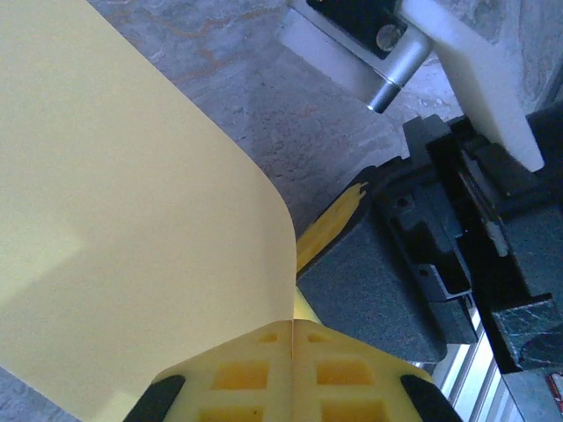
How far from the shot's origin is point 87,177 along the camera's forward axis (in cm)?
12.0

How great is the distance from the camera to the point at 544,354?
0.08 m

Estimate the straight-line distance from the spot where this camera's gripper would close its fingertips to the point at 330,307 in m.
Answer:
0.03

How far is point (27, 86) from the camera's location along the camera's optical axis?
11.2 cm

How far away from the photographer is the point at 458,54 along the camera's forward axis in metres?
0.08

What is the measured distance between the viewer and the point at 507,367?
0.09 metres

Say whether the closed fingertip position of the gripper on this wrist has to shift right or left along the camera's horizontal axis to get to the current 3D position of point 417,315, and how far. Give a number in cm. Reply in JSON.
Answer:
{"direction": "right", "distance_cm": 4.1}

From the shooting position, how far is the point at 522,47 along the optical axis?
30.7 cm

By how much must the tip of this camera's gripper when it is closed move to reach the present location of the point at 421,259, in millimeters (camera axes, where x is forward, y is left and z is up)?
(16, -42, 20)

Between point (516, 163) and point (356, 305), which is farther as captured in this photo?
point (356, 305)

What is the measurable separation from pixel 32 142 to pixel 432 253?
0.13 meters

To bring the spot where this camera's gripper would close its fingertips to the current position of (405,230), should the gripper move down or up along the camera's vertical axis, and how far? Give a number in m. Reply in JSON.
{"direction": "up", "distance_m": 0.029}

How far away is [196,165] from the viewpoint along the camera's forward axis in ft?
0.46

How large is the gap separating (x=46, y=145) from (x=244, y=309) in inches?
3.73

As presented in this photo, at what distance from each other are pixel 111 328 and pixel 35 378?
25 millimetres

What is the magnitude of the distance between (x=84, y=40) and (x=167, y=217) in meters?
0.07

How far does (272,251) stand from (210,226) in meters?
0.03

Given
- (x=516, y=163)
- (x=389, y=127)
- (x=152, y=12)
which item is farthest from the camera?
(x=389, y=127)

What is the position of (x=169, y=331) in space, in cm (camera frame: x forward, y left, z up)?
(13.0, 4.4, -4.5)

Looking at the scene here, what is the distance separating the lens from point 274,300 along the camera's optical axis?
0.15m

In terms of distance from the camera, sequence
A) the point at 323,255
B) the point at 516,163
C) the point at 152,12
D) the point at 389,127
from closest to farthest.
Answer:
the point at 516,163 < the point at 323,255 < the point at 152,12 < the point at 389,127

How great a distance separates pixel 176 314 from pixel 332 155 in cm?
10.7

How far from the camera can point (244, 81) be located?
0.16m

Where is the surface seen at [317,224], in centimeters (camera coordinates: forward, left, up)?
(15.0, -1.4, -0.6)

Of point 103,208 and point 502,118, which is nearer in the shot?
point 502,118

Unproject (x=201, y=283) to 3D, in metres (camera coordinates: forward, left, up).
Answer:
(0.138, 0.034, -0.029)
